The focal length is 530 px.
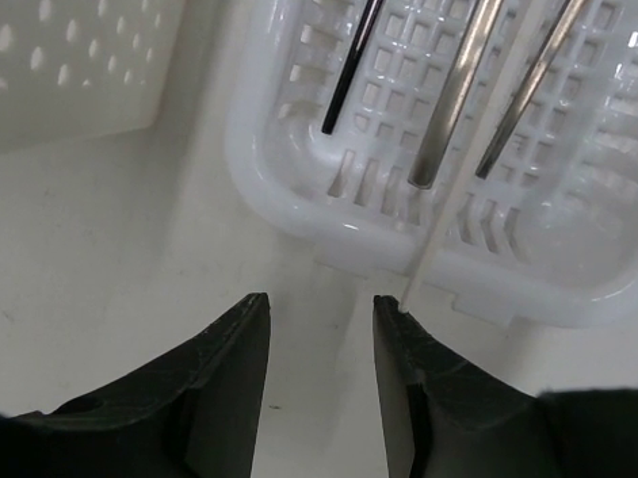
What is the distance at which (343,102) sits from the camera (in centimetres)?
15.1

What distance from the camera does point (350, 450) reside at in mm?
188

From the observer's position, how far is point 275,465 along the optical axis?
0.195 metres

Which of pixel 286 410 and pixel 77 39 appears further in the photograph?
pixel 286 410

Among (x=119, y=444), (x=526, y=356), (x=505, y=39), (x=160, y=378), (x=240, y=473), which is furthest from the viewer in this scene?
(x=526, y=356)

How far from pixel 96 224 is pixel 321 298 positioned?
78mm

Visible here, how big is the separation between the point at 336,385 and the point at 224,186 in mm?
77

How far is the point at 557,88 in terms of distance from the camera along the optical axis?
5.54 inches

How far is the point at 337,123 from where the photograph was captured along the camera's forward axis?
15.2 centimetres

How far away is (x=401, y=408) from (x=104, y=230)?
12.9 centimetres

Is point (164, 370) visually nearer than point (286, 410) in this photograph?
Yes

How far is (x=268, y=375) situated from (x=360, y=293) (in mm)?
45

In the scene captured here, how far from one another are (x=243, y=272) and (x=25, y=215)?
0.251ft

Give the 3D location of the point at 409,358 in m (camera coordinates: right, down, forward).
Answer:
(0.016, 0.021, 0.093)

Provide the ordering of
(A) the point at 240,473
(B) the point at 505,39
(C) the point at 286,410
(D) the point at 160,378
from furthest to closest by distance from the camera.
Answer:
1. (C) the point at 286,410
2. (B) the point at 505,39
3. (A) the point at 240,473
4. (D) the point at 160,378

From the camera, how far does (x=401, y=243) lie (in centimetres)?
13.1

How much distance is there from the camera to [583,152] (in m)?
0.144

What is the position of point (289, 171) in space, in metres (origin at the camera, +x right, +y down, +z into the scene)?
(-0.007, -0.017, 0.135)

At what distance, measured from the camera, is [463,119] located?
5.73 inches

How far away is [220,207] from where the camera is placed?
0.169 metres

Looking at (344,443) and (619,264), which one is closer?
(619,264)

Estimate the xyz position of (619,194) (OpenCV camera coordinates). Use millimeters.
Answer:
(81, -12, 140)

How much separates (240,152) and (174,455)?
2.91 inches
